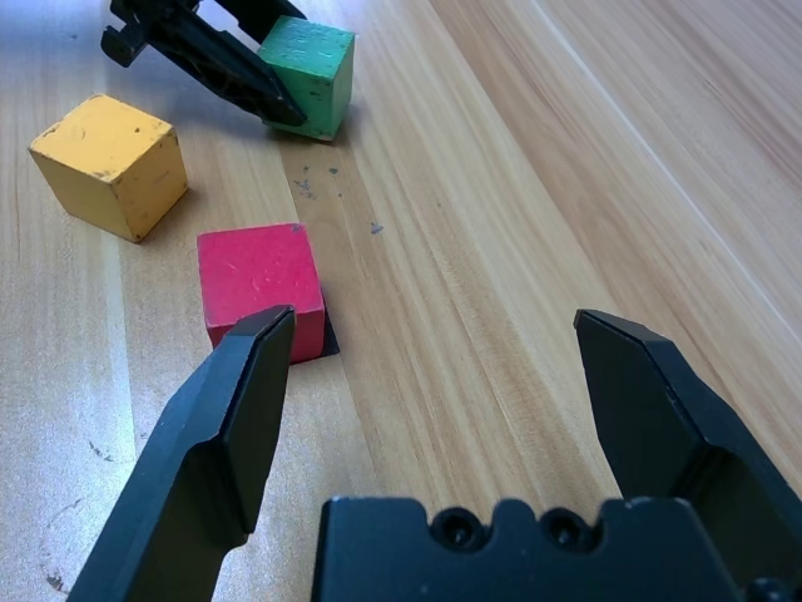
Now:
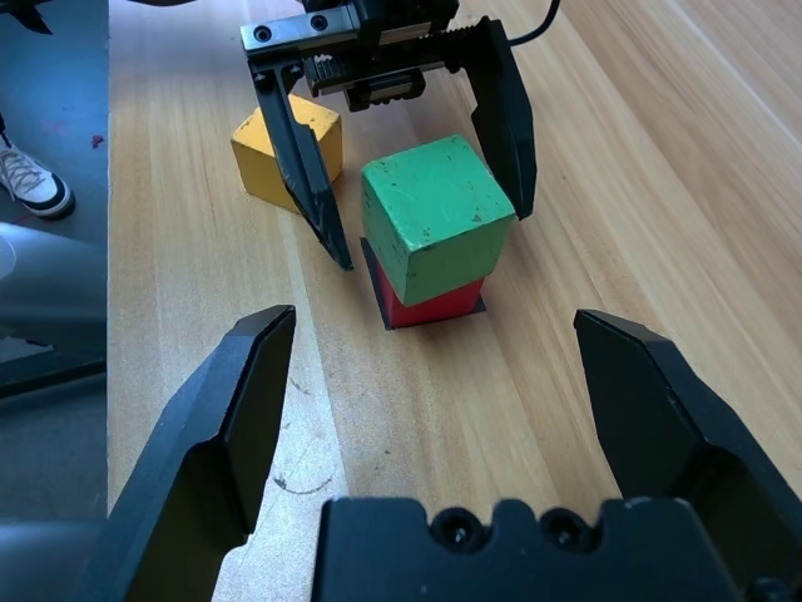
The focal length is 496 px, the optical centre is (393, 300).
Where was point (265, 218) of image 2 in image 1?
[85, 244]
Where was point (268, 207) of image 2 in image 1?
[91, 230]
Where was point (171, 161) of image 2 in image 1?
out of view
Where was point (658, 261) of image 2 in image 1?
[533, 296]
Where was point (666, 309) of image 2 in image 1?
[538, 349]
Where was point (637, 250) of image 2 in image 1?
[511, 284]
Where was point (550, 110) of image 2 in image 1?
[429, 133]
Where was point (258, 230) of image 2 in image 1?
[74, 257]
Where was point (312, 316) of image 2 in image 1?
[128, 363]
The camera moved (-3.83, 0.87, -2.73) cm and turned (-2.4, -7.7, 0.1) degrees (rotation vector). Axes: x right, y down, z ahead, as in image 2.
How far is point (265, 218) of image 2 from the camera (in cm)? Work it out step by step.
Match in image 1: (85, 244)
Lens distortion: small
With the camera's turn undone = (85, 244) rotated by (2.4, 7.7, -0.1) degrees = (169, 228)
Disparity in x = 169 − 265 = -96 px
Pixels from centre = 169 − 393 = -224 px
Depth = (focal length × move right − pixels from centre × move ahead) ÷ disparity = (496 × (-3.83) − (-224) × (-2.73)) ÷ (-96) = (-1899.68 − 611.52) ÷ (-96) = -2511.2 ÷ (-96) = 26.2 cm
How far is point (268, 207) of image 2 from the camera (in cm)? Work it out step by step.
Match in image 1: (91, 230)
Lens distortion: small
With the camera's turn undone = (91, 230) rotated by (2.4, 7.7, -0.1) degrees = (174, 215)
Disparity in x = 174 − 268 = -94 px
Pixels from centre = 174 − 393 = -219 px
Depth = (focal length × move right − pixels from centre × move ahead) ÷ disparity = (496 × (-3.83) − (-219) × (-2.73)) ÷ (-94) = (-1899.68 − 597.87) ÷ (-94) = -2497.55 ÷ (-94) = 26.6 cm
